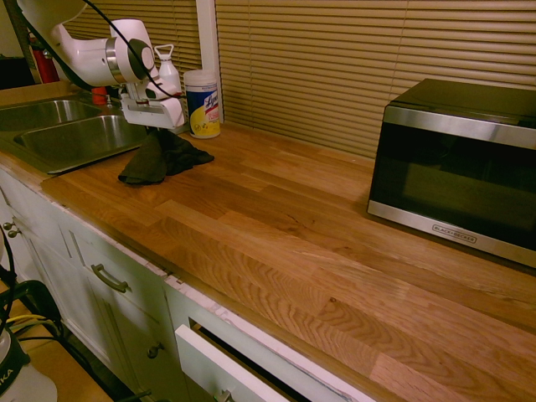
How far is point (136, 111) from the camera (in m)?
0.891
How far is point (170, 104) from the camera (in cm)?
81.7
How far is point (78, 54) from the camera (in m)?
0.687
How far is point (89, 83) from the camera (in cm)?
72.5
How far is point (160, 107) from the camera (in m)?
0.832
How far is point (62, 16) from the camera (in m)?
0.528
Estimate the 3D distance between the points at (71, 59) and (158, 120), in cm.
22.9
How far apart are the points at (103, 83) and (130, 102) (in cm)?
15.4
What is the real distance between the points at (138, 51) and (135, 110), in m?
0.217
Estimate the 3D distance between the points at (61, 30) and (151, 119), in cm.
28.0
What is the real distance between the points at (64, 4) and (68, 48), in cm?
17.3
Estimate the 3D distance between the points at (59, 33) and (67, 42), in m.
0.035
